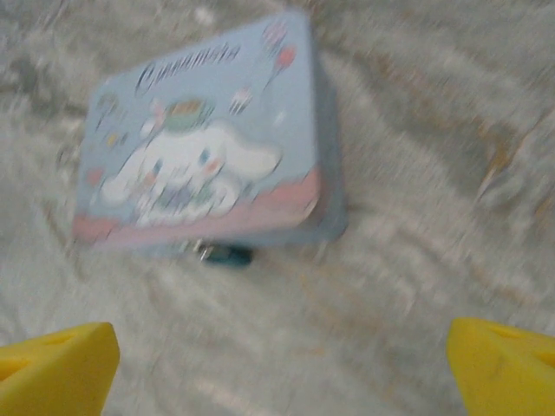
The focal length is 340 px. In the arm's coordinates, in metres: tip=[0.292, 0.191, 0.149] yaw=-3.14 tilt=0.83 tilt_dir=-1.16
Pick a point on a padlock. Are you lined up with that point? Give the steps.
Padlock: at (227, 255)
Going straight down, the gripper lands at: (367, 322)
Gap right in the picture ≈ -0.083 m
Gap up in the picture ≈ 0.044 m
Picture right, in the arm's axes = (cos(yaw), sin(yaw)) = (cos(-3.14), sin(-3.14)) = (-1.000, -0.002)
Picture up, in the arm's axes = (-sin(yaw), cos(yaw)) = (0.002, -1.000)
Move = gap right × picture right + gap up × picture up = -0.083 × (-1.000, -0.002) + 0.044 × (0.002, -1.000) = (0.083, -0.044) m
New position = tip + move = (0.292, 0.191) + (0.083, -0.044) = (0.375, 0.147) m
Distance to move = √(0.083² + (-0.044)²) = 0.094 m
Lined up (within 0.02 m)? 0.094 ≥ 0.02, so no
